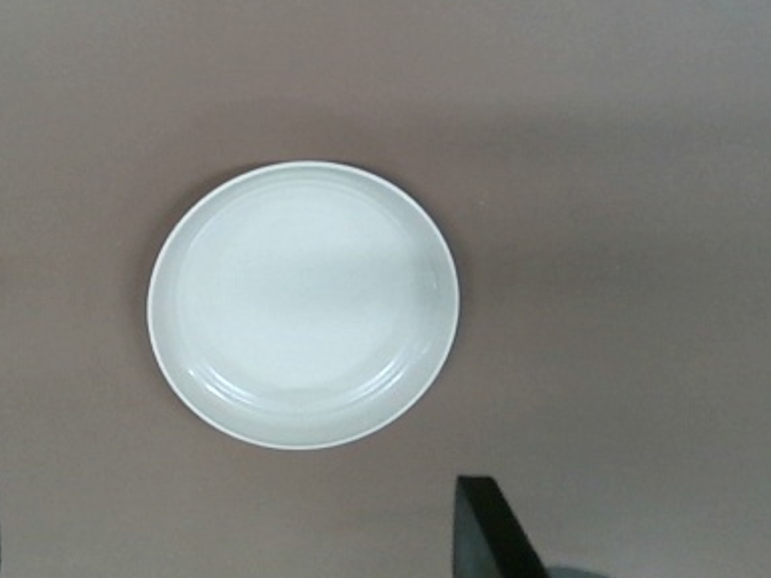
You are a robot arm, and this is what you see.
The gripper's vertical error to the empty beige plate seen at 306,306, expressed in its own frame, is 0.044 m down.
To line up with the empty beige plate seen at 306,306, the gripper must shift right.
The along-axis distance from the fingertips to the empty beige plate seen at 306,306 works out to 0.346 m.
